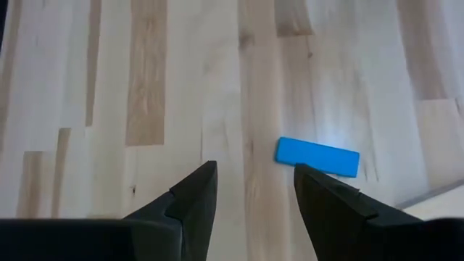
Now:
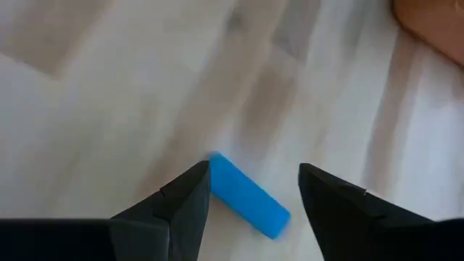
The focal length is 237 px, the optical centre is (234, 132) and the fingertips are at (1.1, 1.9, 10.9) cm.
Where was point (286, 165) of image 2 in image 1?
[340, 121]
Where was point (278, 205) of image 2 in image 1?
[345, 152]
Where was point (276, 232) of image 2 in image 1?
[354, 171]
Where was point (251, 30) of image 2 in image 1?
[258, 37]
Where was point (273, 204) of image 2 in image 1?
[341, 152]
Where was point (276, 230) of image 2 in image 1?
[354, 169]
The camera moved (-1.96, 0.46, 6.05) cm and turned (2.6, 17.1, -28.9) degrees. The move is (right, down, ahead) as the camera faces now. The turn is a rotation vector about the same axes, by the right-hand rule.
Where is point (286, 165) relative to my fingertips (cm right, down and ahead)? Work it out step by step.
In image 1: (340, 121)
Lens distortion: small
Without the rotation = (340, 121) rotated by (-2.6, -17.1, 28.9) degrees = (256, 164)
Parallax in x = 256 - 286 = -30 px
Pixels from centre = 256 - 234 = 22 px
Depth = (focal length * move right - pixels from centre * move ahead) / parallax = (237 * (-1.96) - 22 * 6.05) / (-30) = (-464.52 - 133.1) / (-30) = -597.62 / (-30) = 19.9 cm
Right of the camera = (x - centre x) * depth / focal length = (286 - 234) * 19.9 / 237 = 4.4 cm
Down from the camera = (y - centre y) * depth / focal length = (165 - 132) * 19.9 / 237 = 2.8 cm
From the fingertips = (right, down, depth) - fingertips = (4.4, 2.8, 19.9) - (1.1, 1.9, 10.9) = (3.3, 0.9, 9.0) cm
Between the fingers? no
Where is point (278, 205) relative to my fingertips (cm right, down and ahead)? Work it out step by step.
In image 1: (345, 152)
Lens distortion: small
Without the rotation = (345, 152) rotated by (-2.6, -17.1, 28.9) degrees = (247, 192)
Parallax in x = 247 - 278 = -31 px
Pixels from centre = 247 - 234 = 13 px
Depth = (focal length * move right - pixels from centre * move ahead) / parallax = (237 * (-1.96) - 13 * 6.05) / (-31) = (-464.52 - 78.65) / (-31) = -543.17 / (-31) = 17.5 cm
Right of the camera = (x - centre x) * depth / focal length = (278 - 234) * 17.5 / 237 = 3.2 cm
Down from the camera = (y - centre y) * depth / focal length = (205 - 132) * 17.5 / 237 = 5.4 cm
From the fingertips = (right, down, depth) - fingertips = (3.2, 5.4, 17.5) - (1.1, 1.9, 10.9) = (2.1, 3.5, 6.6) cm
Between the fingers? no
